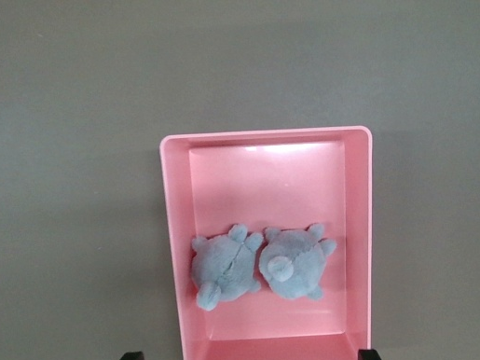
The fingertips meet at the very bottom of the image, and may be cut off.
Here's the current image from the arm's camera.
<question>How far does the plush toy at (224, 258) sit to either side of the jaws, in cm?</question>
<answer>left by 5.3</answer>
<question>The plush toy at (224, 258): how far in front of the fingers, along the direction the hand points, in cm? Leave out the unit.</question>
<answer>31.0</answer>
